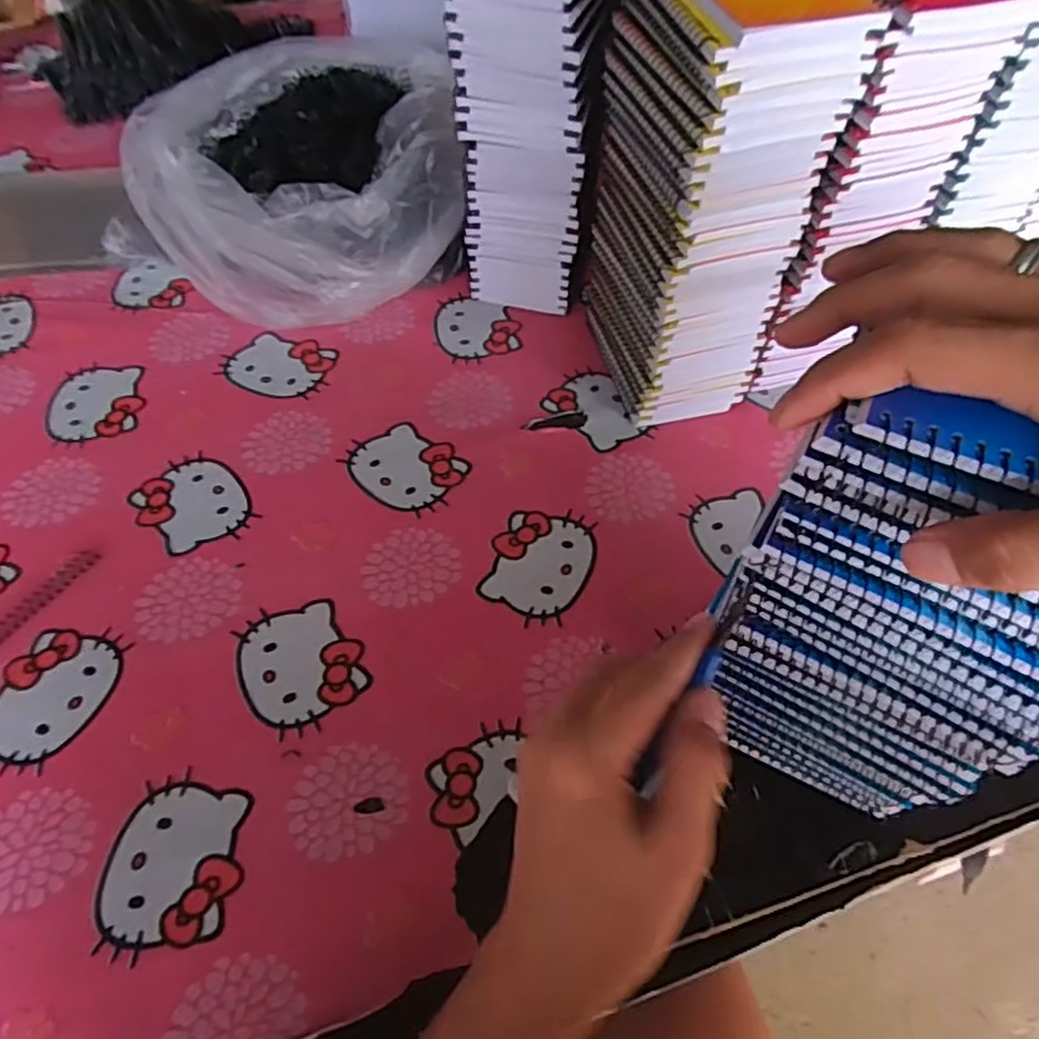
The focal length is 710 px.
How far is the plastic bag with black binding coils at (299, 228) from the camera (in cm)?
67.0
